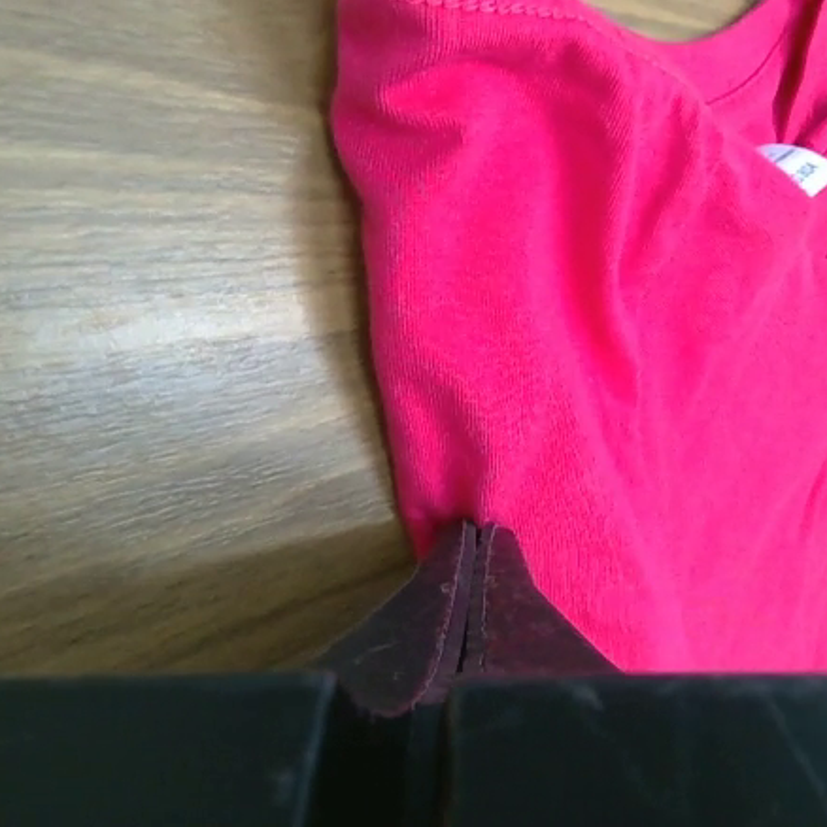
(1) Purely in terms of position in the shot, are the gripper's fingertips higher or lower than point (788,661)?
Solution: The gripper's fingertips are higher in the shot.
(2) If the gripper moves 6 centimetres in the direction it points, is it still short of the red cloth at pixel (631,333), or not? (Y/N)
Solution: N
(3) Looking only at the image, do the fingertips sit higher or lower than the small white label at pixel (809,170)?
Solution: The fingertips are lower in the image.
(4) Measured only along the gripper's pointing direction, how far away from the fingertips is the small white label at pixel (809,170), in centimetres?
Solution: Around 12.8 centimetres to go.
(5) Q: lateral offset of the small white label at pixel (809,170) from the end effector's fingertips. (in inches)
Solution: Estimate: 3.9 inches to the right.
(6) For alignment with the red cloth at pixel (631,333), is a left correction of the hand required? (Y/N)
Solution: N
